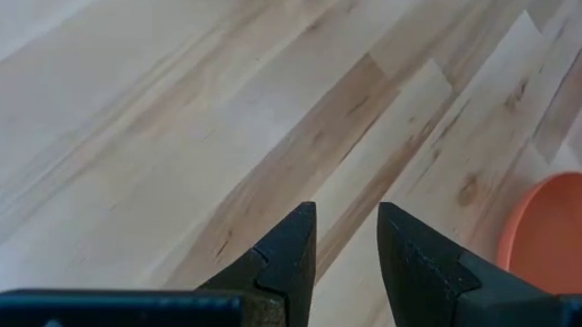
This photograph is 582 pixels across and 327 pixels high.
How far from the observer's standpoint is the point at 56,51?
0.21 metres

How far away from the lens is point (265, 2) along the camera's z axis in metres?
0.26

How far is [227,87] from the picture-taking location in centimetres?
24.4

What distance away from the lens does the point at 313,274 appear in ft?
0.30

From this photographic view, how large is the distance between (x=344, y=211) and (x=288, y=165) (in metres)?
0.06

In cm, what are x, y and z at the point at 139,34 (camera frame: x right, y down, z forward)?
(-9.1, -7.8, 22.6)

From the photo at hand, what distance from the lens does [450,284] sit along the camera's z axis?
0.06m

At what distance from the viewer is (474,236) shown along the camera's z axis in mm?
317

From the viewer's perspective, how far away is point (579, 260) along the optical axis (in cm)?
36.0

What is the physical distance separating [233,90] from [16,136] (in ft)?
0.39

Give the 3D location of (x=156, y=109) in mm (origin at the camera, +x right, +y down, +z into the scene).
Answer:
(-80, -33, 227)

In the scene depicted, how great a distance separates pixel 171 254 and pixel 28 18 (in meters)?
0.15

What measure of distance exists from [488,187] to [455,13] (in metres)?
0.17

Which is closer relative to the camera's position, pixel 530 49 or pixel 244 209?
pixel 244 209

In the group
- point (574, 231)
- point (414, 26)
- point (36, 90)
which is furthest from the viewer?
point (574, 231)

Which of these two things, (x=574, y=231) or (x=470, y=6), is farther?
(x=574, y=231)

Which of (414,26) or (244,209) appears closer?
(244,209)

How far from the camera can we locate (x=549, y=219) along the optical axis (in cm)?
34.7

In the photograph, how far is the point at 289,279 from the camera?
0.204 ft

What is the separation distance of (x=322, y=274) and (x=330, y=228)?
0.03m

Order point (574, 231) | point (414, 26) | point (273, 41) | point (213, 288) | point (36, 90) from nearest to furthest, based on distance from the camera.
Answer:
point (213, 288)
point (36, 90)
point (273, 41)
point (414, 26)
point (574, 231)

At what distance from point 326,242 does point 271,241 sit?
0.19 metres

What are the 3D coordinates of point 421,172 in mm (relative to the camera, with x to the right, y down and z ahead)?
(108, 7, 299)
